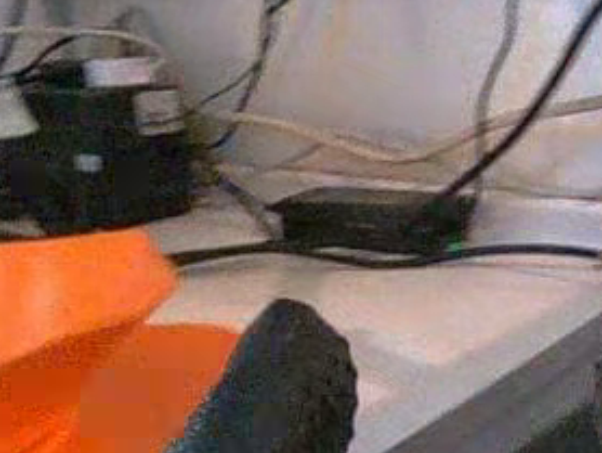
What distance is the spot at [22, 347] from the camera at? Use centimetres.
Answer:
Its depth is about 27.6 cm.
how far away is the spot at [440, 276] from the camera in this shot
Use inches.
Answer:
That's 20.9 in.
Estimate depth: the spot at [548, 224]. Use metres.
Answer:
Looks like 0.552 m.
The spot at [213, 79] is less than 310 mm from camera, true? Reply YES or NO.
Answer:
NO
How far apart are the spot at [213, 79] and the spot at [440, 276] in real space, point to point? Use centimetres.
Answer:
Approximately 32.8 cm.
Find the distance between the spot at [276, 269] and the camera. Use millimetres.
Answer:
Depth: 574 mm.
